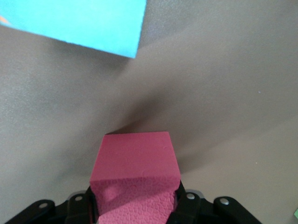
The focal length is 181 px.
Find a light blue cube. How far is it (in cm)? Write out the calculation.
Position in the image: (79, 23)
Endpoints: (15, 29), (141, 29)
Size in pixels = 141 - 15 = 126 px
Real size ~ 5.6 cm
Depth = focal length * real size / size in pixels = 181 * 5.6 / 126 = 8.0 cm
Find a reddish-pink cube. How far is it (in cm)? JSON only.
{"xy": [135, 175], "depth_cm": 11.8}
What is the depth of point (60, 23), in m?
0.08
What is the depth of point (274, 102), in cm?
16.5
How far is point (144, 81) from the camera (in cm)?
15.1
